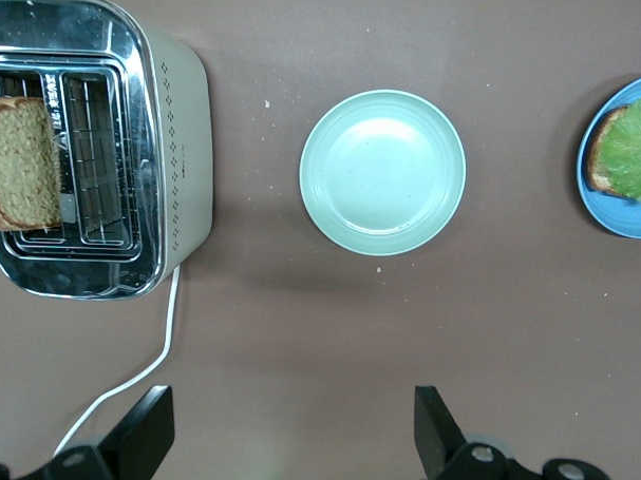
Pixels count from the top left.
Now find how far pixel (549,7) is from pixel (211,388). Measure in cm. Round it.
Around 66 cm.

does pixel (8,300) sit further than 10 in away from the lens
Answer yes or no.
Yes.

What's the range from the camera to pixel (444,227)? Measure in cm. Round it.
50 cm, roughly.

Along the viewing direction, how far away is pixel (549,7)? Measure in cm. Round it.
Depth: 46 cm.

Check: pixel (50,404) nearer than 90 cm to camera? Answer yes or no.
Yes.

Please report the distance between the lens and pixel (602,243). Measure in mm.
About 534 mm.

